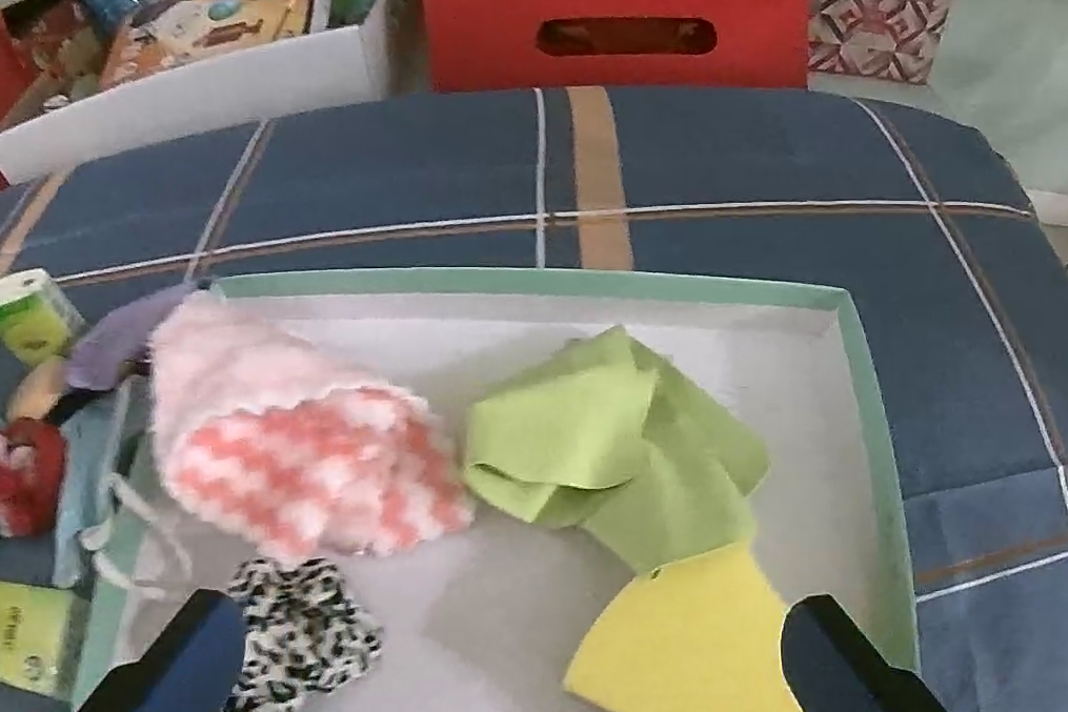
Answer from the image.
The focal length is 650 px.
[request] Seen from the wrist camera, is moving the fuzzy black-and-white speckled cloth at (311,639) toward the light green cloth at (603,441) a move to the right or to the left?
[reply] right
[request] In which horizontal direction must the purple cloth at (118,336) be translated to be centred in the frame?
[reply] right
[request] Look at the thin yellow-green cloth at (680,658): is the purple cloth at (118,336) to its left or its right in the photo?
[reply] left
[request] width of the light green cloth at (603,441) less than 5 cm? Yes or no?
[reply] no
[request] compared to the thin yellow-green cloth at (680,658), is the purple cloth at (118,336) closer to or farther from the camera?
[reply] farther
